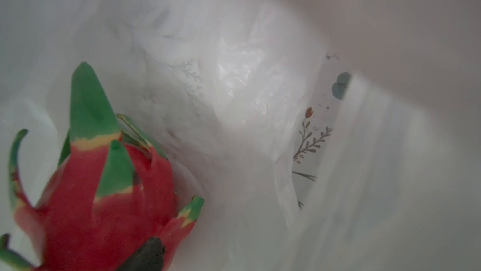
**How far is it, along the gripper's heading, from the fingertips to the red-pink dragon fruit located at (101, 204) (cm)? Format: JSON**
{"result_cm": 3.1}

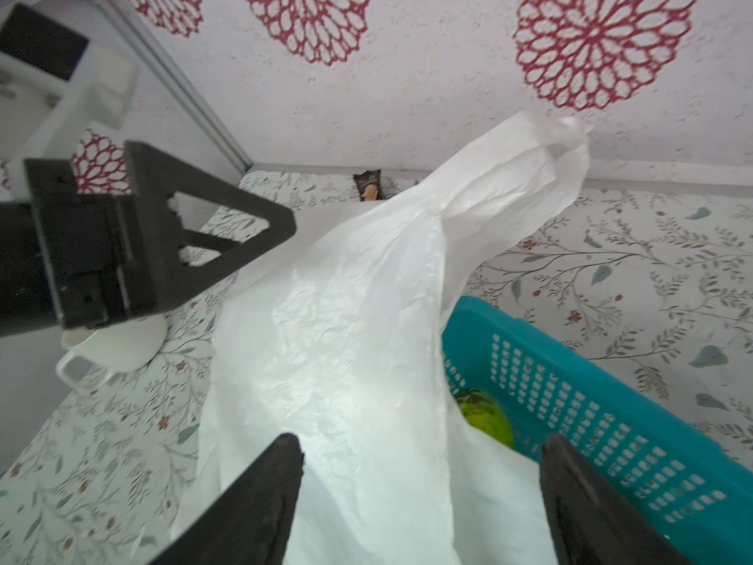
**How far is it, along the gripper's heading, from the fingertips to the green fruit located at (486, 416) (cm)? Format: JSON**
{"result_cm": 13.2}

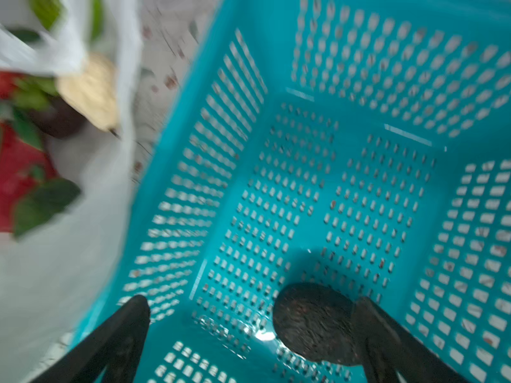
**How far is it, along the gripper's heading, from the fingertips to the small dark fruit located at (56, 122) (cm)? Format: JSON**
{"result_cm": 20.7}

